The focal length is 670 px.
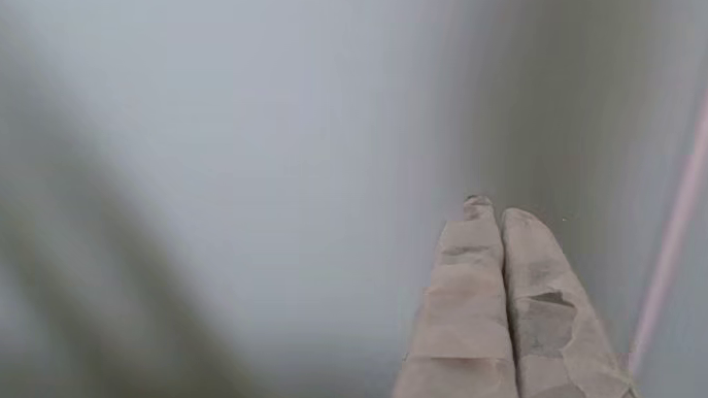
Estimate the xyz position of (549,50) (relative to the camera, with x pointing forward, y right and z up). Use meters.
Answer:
(0.352, 0.104, 0.079)

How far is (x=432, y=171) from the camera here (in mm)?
423

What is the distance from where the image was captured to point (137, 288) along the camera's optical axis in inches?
22.80

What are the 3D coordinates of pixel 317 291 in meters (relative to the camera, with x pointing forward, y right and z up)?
(0.538, -0.028, -0.075)

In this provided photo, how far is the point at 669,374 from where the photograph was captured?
1.719 ft

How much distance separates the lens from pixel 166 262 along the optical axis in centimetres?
54.4

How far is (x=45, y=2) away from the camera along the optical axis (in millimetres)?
392

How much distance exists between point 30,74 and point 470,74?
0.863ft

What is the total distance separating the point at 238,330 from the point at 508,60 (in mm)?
364

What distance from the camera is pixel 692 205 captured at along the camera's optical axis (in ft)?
1.29

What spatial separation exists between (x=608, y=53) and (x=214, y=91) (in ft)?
0.74

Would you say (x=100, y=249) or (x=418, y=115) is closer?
(x=418, y=115)

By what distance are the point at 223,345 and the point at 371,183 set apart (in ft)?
0.93

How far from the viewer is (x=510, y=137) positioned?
39.6 centimetres

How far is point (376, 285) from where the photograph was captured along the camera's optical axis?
51.9cm

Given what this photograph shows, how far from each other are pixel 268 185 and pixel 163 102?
0.08 meters

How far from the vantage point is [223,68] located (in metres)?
0.40

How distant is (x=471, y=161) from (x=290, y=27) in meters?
0.13

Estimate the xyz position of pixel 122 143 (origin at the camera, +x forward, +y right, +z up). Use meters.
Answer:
(0.457, -0.148, 0.034)

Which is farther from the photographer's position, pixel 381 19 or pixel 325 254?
pixel 325 254
